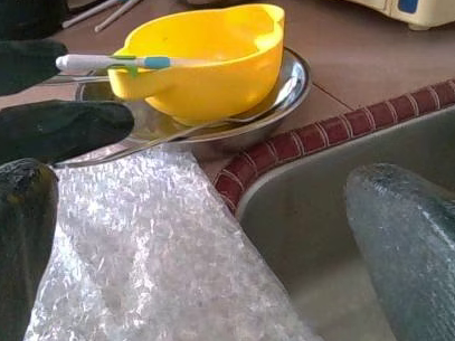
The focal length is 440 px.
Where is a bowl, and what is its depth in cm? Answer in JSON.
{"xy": [238, 38], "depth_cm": 34.7}
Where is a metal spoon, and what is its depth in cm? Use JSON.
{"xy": [288, 86], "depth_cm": 30.0}
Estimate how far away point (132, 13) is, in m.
0.549
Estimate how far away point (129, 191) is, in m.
0.238
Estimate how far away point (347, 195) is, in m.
0.099
